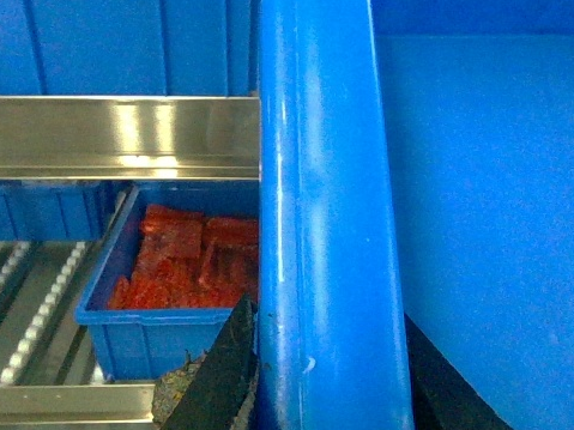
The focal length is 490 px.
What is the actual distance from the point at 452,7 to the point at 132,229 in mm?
963

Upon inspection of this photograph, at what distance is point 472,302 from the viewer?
23.7cm

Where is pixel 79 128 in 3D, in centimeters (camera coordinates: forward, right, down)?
(49.8, -21.7, -9.1)

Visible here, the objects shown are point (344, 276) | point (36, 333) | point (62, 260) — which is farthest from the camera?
point (62, 260)

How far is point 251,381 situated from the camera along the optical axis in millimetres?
91

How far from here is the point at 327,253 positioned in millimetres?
76

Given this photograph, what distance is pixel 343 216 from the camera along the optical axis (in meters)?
0.077

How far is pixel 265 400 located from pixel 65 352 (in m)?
1.040

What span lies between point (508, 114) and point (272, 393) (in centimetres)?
24.7

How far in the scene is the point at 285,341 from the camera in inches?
3.02

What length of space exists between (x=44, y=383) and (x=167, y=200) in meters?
0.490

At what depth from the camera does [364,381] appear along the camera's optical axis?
0.069 metres

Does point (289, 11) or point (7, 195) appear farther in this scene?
point (7, 195)

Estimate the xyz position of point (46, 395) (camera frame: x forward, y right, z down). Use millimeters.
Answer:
(916, -458, 345)

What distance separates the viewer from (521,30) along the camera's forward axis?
0.920ft

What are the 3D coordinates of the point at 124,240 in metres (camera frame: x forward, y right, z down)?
(1.047, -0.354, 0.054)

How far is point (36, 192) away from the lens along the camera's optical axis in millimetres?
1126

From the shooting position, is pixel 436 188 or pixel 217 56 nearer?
pixel 436 188

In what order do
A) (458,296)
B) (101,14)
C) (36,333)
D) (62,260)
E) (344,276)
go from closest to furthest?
(344,276) → (458,296) → (101,14) → (36,333) → (62,260)

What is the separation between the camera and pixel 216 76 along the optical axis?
1.722ft

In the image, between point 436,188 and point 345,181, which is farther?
point 436,188

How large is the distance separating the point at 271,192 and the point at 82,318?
2.723 ft

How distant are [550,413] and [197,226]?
1.002 meters
